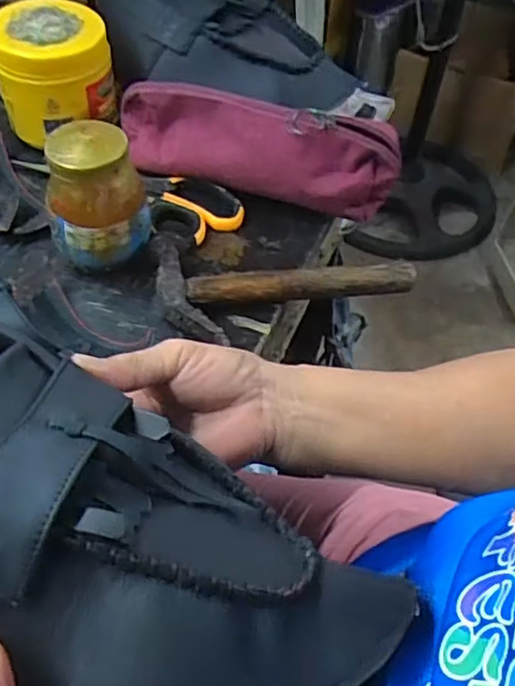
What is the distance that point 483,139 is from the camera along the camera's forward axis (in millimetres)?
1755

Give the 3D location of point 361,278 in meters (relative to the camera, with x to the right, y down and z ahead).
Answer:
(0.074, -0.045, 0.467)

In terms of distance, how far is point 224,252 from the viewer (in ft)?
1.664

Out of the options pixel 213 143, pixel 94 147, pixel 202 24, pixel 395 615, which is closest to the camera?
pixel 395 615

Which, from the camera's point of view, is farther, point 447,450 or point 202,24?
point 202,24

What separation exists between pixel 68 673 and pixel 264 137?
40.4 centimetres

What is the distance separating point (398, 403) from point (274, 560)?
0.134 metres

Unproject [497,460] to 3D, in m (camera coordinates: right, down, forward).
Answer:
(0.130, 0.064, 0.352)

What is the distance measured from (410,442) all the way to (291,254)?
207 mm

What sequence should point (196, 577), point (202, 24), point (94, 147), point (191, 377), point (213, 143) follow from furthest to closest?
point (202, 24)
point (213, 143)
point (94, 147)
point (191, 377)
point (196, 577)

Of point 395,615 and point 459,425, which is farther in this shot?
point 459,425

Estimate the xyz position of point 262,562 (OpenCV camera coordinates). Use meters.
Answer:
(0.002, 0.087, 0.251)

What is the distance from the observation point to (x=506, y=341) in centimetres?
147.0

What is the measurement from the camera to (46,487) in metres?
0.218

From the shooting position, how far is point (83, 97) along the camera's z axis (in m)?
0.551

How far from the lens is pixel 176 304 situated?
43.6cm

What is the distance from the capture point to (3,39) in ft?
1.718

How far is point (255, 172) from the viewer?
0.515 metres

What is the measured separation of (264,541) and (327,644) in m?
0.047

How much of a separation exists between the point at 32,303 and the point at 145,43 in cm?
28.4

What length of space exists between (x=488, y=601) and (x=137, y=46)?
0.544 meters

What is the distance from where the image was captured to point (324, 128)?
49.5 centimetres

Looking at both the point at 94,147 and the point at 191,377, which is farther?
the point at 94,147
